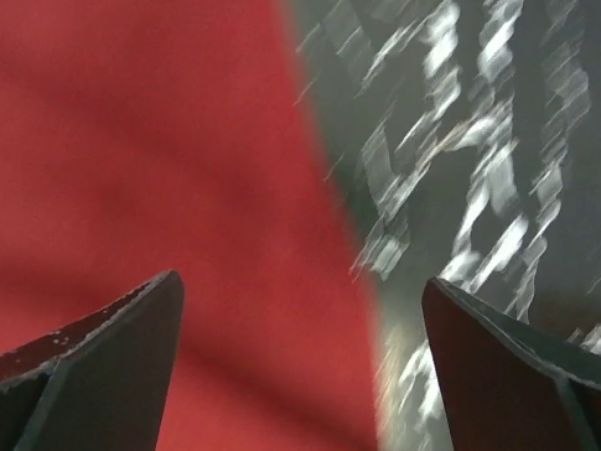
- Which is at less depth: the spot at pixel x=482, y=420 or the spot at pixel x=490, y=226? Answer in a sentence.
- Of the spot at pixel x=482, y=420 and the spot at pixel x=490, y=226, the lower depth value goes to the spot at pixel x=482, y=420.
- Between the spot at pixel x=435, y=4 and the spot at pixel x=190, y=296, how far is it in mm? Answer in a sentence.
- A string stretched from the spot at pixel x=190, y=296 to the spot at pixel x=435, y=4 would measure 200 mm.
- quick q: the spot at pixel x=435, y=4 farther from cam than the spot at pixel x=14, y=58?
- yes
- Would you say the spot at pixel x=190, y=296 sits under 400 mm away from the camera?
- yes
